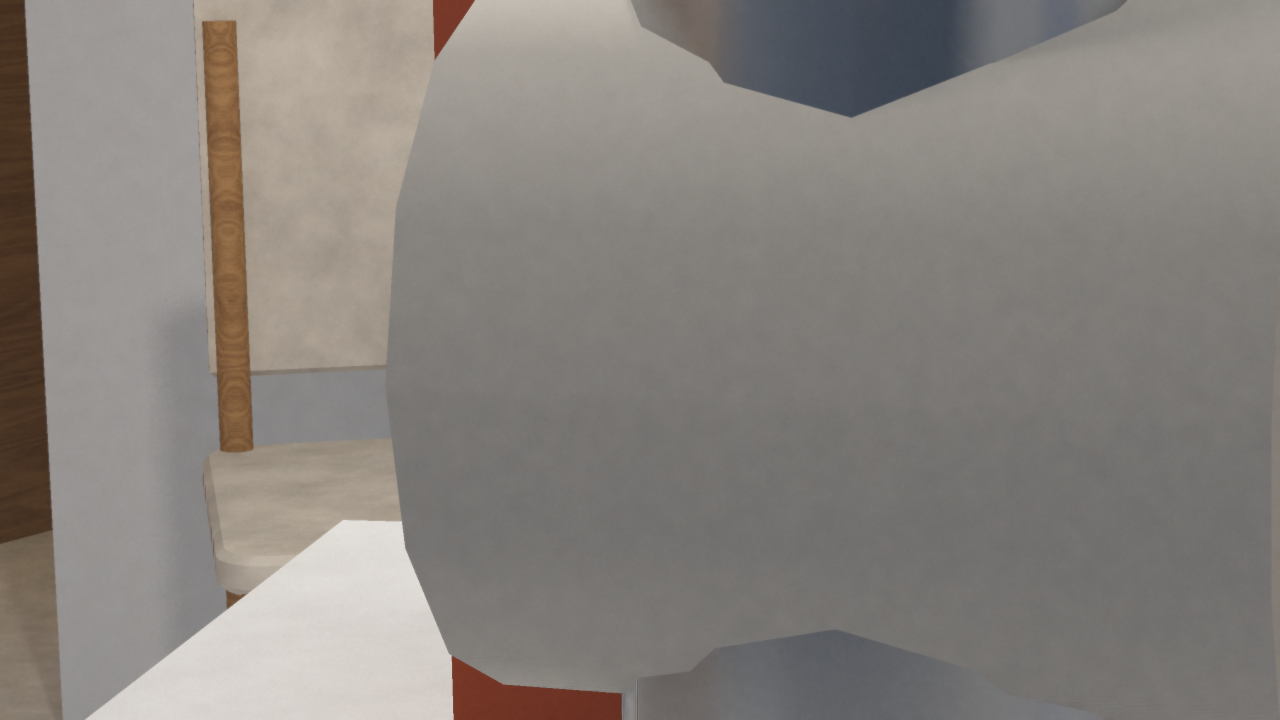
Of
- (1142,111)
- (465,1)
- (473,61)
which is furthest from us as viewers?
(465,1)

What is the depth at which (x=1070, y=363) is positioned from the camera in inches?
11.01

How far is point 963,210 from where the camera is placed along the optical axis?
0.933 feet

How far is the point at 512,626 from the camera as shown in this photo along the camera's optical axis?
1.034ft

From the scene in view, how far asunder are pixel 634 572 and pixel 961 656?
0.04m

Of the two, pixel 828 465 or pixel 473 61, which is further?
pixel 473 61

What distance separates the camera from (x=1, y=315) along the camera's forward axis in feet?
13.16

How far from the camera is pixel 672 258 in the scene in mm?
293

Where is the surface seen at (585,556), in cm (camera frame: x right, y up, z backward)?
(-0.6, -2.1, -30.2)

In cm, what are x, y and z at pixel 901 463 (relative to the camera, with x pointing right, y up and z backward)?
(2.7, -1.1, -28.7)

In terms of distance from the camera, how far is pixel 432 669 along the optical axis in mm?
688

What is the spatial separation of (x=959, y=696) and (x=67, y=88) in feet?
9.04

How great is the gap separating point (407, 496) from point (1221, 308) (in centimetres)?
9.0

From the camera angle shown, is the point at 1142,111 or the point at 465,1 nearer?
the point at 1142,111

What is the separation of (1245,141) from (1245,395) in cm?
2.6

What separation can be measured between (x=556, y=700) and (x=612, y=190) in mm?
319

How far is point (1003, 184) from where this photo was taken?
0.934 feet

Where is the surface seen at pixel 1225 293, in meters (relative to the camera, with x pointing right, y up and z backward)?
(0.058, 0.007, -0.275)

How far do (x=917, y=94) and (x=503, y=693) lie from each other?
0.34 meters

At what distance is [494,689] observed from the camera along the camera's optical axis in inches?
24.02

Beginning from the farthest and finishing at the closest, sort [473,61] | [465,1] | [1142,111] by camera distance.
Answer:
1. [465,1]
2. [473,61]
3. [1142,111]

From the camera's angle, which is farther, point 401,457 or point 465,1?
point 465,1

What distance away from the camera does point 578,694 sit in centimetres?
59.9
